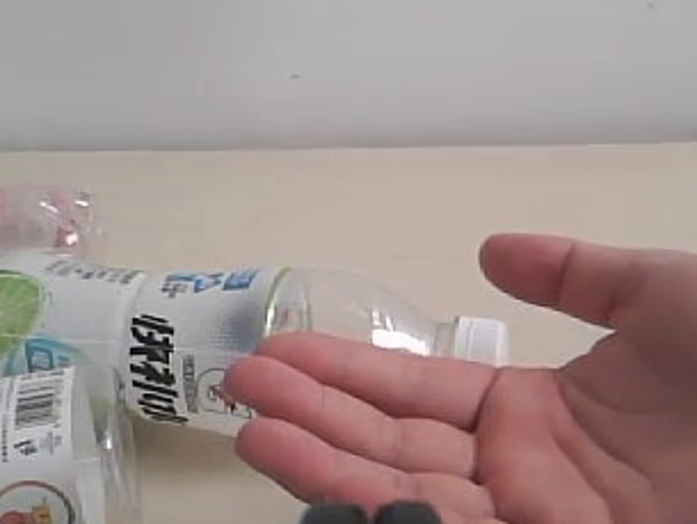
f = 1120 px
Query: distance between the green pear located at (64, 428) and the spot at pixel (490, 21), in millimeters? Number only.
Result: not in view
Query: Judging from the image, how far is the spot at pixel (332, 367) from the lime-label bottle located at (142, 342), in millimeters? Number only.
Result: 155
